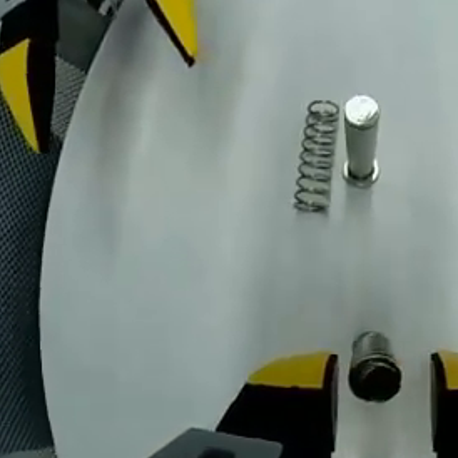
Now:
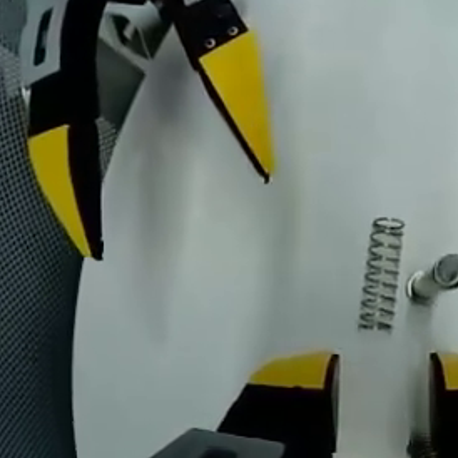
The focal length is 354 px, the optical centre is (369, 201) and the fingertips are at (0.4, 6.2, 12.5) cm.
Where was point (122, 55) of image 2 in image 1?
[91, 12]
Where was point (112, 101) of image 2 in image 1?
[81, 50]
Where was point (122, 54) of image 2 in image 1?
[91, 11]
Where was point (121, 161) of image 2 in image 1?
[85, 101]
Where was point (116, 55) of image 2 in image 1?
[84, 8]
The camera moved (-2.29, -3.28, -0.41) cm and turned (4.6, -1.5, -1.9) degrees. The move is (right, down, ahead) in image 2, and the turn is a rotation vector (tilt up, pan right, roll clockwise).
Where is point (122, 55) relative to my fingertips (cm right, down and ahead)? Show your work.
Same point in image 1: (91, 12)
Lens distortion: too large to triangulate
Depth ≈ 19.2 cm
Right of the camera ≈ -17.6 cm
Down from the camera ≈ -10.4 cm
Offset = (right, down, depth) − fingertips = (-17.6, -10.4, 19.2) − (0.4, 6.2, 12.5) = (-18.0, -16.6, 6.7) cm
Between the fingers? no
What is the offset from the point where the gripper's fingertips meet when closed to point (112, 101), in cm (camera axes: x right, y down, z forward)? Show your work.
Same point in image 1: (81, 50)
Lens distortion: too large to triangulate
Depth ≈ 19.6 cm
Right of the camera ≈ -18.3 cm
Down from the camera ≈ -7.1 cm
Offset = (right, down, depth) − fingertips = (-18.3, -7.1, 19.6) − (0.4, 6.2, 12.5) = (-18.7, -13.3, 7.1) cm
Between the fingers? no
